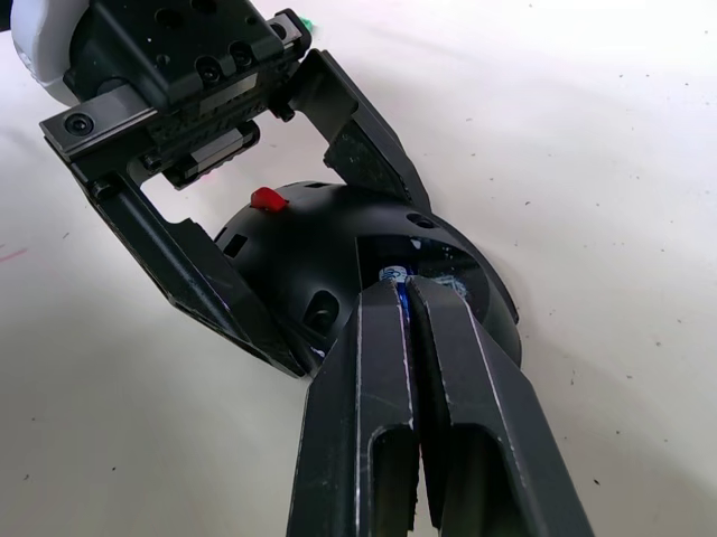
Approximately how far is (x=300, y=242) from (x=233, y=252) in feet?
0.087

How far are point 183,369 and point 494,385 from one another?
3.98 inches

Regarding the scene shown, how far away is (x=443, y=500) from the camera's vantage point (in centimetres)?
6.1

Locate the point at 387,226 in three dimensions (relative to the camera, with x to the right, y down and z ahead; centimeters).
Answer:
(0.8, -1.1, 12.3)

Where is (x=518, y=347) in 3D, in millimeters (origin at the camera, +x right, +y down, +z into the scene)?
(43, 22, 118)

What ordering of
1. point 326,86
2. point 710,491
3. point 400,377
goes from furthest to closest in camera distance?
point 326,86 → point 710,491 → point 400,377

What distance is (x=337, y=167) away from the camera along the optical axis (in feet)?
0.509

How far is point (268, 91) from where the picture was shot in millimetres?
143

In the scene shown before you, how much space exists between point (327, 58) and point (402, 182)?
0.161 feet

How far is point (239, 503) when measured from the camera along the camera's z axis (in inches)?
4.11

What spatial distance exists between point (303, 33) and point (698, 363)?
5.81 inches

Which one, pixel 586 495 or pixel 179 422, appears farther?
pixel 179 422

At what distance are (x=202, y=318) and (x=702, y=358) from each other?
131 mm

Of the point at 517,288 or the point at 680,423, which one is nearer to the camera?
the point at 680,423

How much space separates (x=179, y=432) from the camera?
0.389 ft

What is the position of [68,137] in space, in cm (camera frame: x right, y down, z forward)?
(-6.9, -3.0, 10.2)

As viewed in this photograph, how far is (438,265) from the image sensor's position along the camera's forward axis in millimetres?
120

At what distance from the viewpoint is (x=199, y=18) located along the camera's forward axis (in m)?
0.111

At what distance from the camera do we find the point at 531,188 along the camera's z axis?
0.162 metres

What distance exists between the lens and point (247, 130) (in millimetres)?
156

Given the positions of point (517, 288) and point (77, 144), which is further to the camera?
point (517, 288)

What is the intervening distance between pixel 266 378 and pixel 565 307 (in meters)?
0.091

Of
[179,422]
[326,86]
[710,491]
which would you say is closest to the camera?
[710,491]
